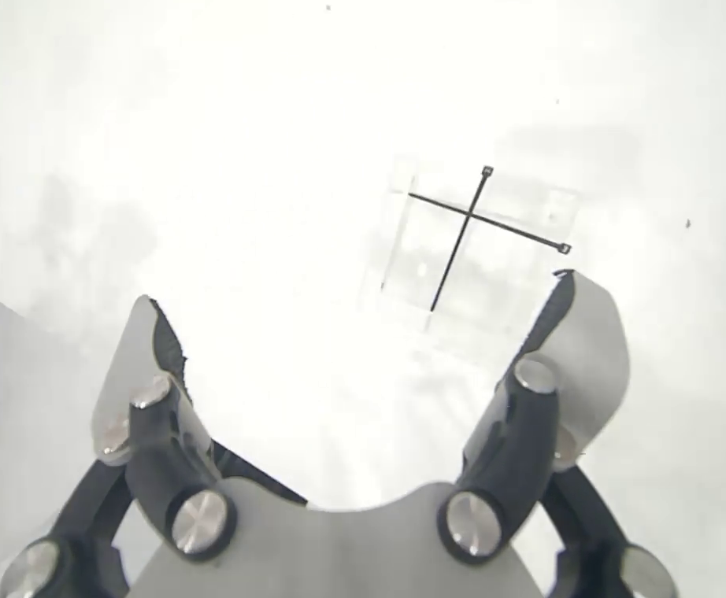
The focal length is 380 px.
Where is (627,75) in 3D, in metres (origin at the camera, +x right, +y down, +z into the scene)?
(0.135, -0.115, 0.180)

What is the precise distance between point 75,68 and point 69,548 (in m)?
0.41

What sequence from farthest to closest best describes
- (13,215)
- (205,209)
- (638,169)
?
(13,215) → (205,209) → (638,169)

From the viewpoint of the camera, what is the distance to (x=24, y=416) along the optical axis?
1.81 m

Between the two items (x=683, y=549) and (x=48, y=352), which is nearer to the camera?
(x=683, y=549)

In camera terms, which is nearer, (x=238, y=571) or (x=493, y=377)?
(x=238, y=571)

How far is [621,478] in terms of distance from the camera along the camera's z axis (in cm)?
22.3

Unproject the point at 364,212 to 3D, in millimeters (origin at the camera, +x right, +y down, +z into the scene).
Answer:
(3, -60, 241)

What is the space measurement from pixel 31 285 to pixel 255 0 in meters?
0.38

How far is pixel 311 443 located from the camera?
0.29 metres

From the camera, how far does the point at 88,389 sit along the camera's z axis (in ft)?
5.05

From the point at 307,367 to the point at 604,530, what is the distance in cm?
22.3

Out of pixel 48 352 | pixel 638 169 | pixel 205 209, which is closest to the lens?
pixel 638 169

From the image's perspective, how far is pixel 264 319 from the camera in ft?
0.94

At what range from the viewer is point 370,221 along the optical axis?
0.791 feet

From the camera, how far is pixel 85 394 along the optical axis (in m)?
1.56

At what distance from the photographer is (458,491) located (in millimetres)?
64

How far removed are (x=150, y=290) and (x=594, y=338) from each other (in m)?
0.34

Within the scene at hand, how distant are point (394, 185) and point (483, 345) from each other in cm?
11.8

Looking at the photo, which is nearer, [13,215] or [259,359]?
[259,359]

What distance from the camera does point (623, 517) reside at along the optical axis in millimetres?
228

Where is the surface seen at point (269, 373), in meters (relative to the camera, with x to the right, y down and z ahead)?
(-0.075, 0.059, 0.294)

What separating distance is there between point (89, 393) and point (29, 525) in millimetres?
1304
